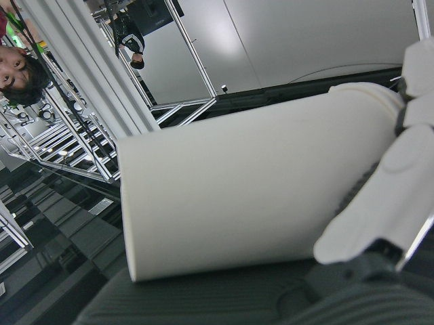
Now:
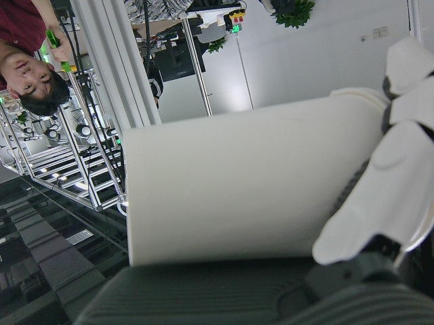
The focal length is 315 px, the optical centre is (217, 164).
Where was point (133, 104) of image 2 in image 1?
[110, 91]
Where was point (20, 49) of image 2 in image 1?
out of view
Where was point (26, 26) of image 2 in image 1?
out of view
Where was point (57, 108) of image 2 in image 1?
[41, 93]
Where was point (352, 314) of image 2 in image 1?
on the gripper
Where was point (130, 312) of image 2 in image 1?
on the gripper
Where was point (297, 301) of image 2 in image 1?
on the gripper
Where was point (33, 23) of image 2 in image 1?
out of view
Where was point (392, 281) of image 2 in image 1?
on the gripper
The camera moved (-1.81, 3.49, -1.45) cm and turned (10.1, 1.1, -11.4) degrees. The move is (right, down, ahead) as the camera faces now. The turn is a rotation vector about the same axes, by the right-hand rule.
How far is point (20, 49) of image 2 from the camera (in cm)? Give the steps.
Match in image 1: out of view, so can't triangulate
Depth ≈ 123.5 cm
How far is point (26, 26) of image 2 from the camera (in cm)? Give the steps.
Match in image 1: out of view, so can't triangulate
Depth ≈ 121.1 cm
